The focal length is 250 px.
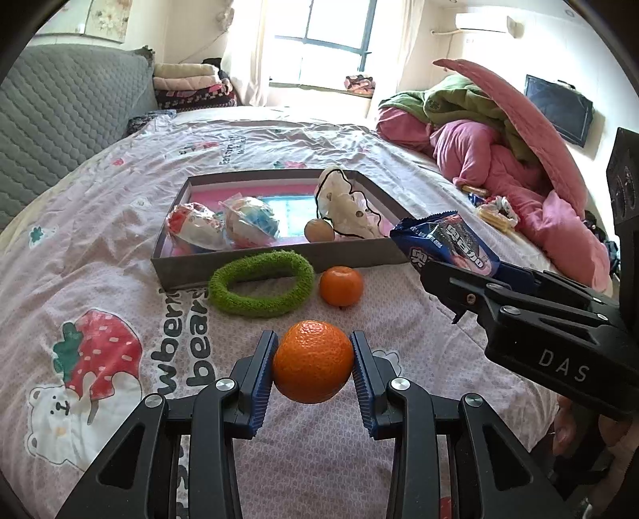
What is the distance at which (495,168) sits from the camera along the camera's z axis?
0.528 metres

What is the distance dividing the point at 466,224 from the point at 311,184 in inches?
12.66

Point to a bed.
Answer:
(100, 208)

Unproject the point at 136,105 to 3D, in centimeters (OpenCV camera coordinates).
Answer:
(-103.1, -97.0, 87.8)

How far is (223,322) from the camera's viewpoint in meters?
0.187

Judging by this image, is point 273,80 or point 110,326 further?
point 273,80

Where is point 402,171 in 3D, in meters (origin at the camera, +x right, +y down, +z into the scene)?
(0.224, -0.267, 0.572)

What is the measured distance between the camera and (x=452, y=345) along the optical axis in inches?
7.77

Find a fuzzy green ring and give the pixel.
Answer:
[262,284]

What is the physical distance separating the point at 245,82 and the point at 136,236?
8.236ft

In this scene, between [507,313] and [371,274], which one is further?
[371,274]

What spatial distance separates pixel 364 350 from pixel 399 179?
52.5 centimetres

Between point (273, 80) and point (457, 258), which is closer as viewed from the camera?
point (457, 258)

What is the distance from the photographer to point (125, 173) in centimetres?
39.0

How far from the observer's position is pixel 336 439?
0.433 feet

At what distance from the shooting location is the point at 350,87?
7.569ft

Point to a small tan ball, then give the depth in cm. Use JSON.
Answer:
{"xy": [318, 230], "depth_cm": 25.9}

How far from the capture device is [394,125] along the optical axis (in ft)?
2.835

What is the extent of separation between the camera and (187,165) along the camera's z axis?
43.6 centimetres

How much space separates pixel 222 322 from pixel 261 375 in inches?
4.50
